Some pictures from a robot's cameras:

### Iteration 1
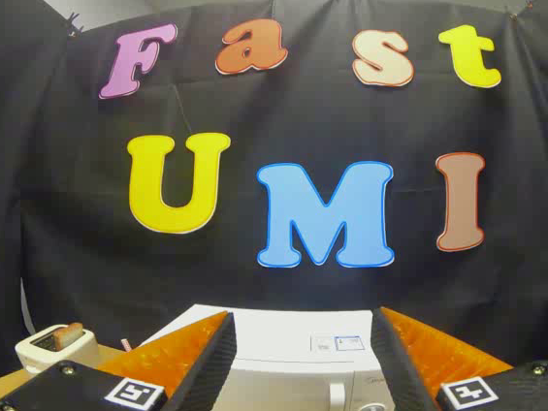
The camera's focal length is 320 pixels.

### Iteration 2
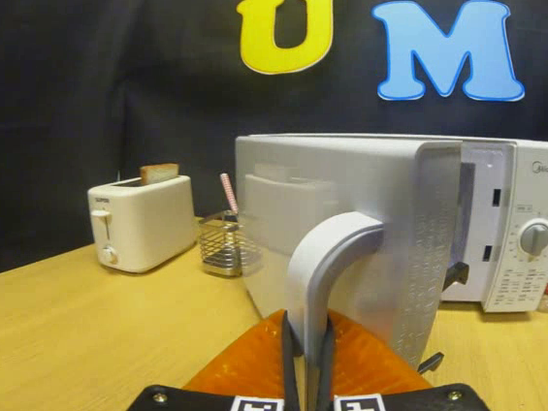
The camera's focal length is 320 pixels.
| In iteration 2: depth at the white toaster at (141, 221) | 48.0 centimetres. |
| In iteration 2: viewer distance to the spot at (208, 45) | 77.7 centimetres. |
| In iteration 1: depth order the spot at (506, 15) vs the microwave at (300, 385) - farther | The spot at (506, 15). |
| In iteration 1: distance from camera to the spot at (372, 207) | 71.2 centimetres. |
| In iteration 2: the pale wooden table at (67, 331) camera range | 31.2 centimetres. |
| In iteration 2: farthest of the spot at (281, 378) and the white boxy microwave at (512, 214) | The white boxy microwave at (512, 214). |
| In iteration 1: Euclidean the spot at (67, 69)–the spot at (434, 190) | 130.5 centimetres. |
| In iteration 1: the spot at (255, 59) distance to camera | 81.9 centimetres. |
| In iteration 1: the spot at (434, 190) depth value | 70.1 centimetres. |
